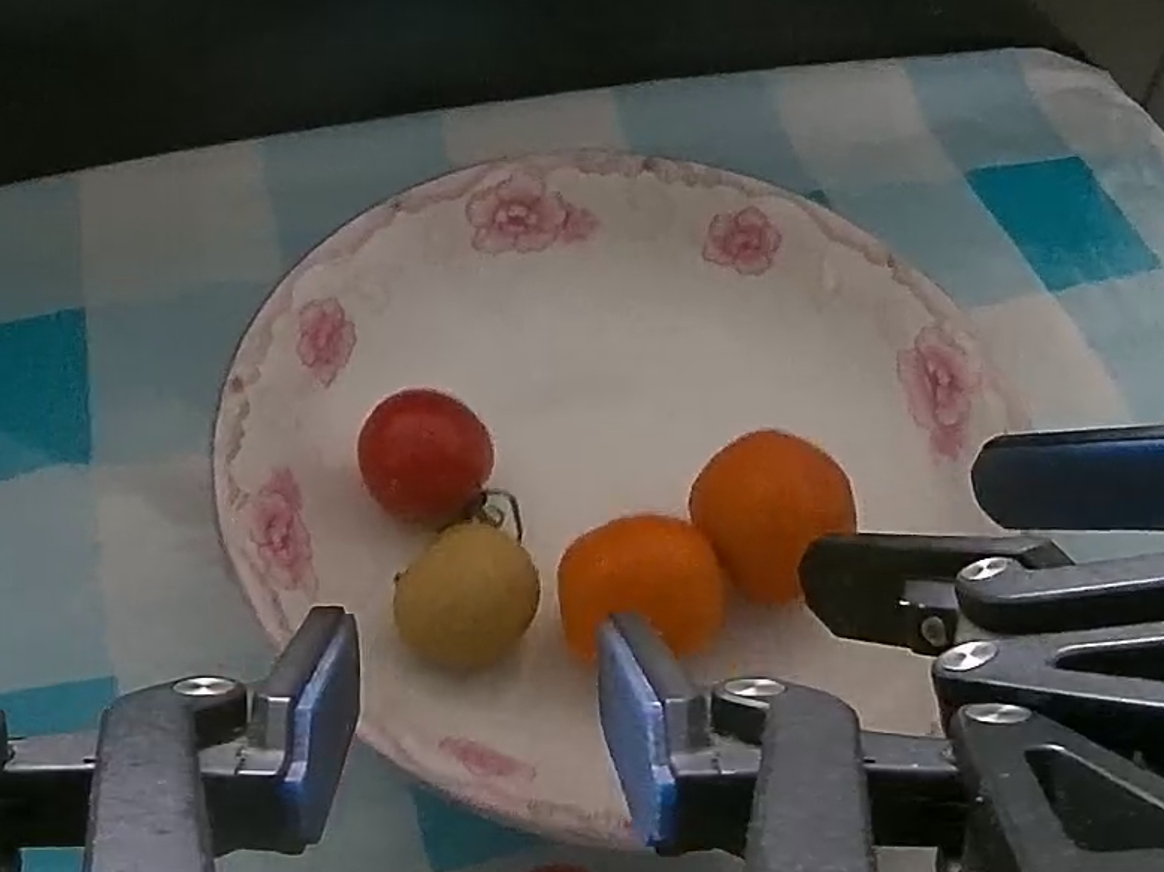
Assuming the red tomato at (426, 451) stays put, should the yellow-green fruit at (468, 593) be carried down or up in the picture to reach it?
up

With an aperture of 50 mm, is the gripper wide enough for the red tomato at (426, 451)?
Yep.

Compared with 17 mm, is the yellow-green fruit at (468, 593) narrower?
Nope.

